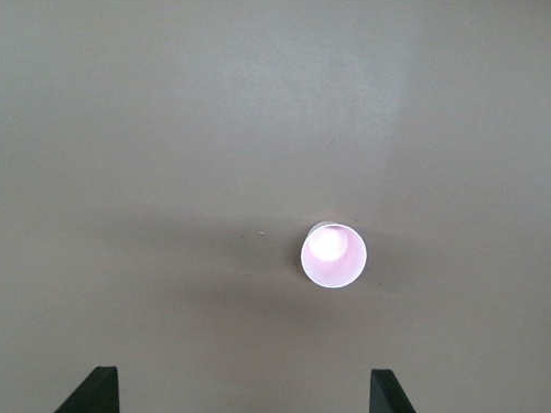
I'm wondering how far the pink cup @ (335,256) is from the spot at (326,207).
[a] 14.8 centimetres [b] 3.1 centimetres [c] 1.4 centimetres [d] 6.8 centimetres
d
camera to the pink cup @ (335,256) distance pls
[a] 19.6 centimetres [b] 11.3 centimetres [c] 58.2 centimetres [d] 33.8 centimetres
c
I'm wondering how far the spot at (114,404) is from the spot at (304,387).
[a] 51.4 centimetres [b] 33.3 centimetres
a
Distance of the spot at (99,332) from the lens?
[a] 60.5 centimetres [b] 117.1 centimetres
a
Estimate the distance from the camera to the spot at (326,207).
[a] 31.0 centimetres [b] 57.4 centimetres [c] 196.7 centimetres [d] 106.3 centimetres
b
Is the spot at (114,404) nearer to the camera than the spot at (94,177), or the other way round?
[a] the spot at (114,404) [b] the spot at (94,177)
a
